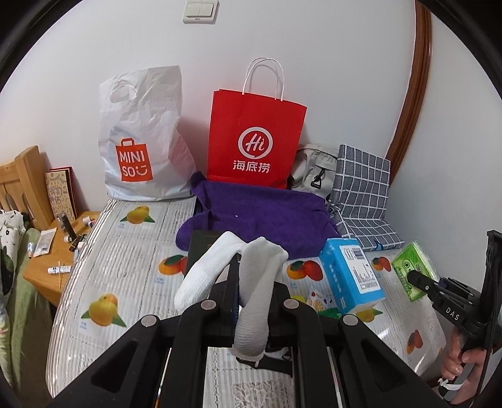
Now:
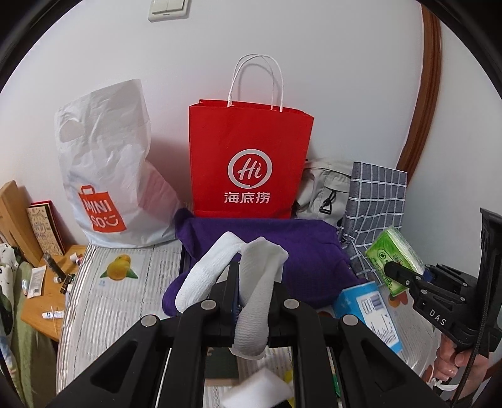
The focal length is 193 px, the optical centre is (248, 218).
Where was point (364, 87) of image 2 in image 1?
[354, 88]
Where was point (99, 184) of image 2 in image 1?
[139, 137]
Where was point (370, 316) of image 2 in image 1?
[352, 261]
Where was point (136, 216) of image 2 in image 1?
[163, 167]
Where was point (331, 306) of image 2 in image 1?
[318, 256]
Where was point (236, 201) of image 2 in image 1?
[242, 168]
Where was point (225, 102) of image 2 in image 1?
[239, 92]
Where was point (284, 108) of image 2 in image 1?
[283, 100]
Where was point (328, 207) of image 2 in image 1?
[318, 182]
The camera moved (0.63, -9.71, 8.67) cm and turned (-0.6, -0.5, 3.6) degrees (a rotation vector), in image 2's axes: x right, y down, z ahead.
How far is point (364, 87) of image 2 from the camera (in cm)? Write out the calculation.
Same point in image 1: (354, 88)
Lens distortion: too large to triangulate
Depth by eye ≈ 37.2 cm
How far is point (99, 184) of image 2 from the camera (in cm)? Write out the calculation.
Same point in image 1: (139, 137)
Lens distortion: too large to triangulate
Depth by eye ≈ 23.0 cm
